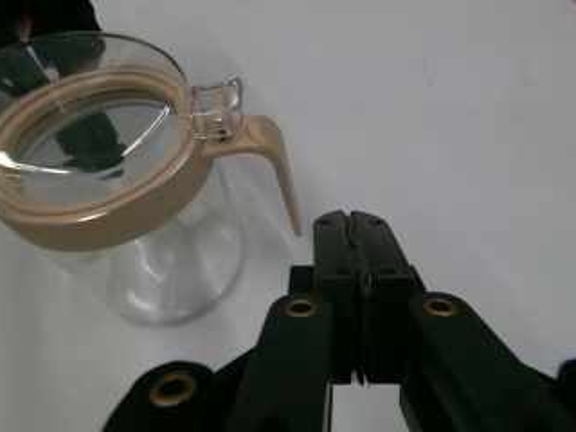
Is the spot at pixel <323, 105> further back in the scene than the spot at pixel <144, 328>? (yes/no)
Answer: Yes
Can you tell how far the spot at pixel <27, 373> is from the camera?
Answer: Looks like 18.7 centimeters.
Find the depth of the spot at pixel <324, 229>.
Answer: Looks like 10.4 centimeters.
